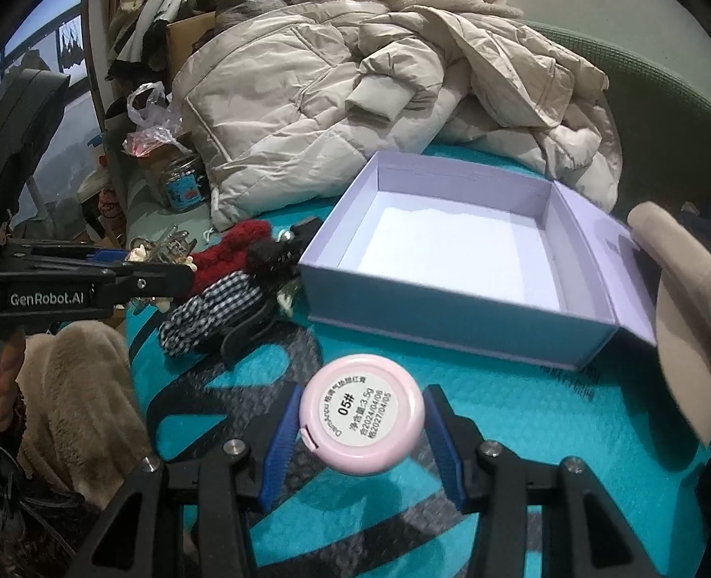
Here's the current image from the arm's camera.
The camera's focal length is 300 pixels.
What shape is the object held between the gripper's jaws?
It is round, like a flat disc.
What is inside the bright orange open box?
The open box is lavender, not orange, and it looks empty.
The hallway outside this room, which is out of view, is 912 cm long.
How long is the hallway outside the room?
912 cm
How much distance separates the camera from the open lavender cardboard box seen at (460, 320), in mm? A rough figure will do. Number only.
188
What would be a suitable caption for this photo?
A gripper holds a round pink compact above a teal surface, with an open lavender box and a beige puffer jacket behind it.
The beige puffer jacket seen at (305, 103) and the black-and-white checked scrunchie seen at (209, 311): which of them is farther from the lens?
beige puffer jacket
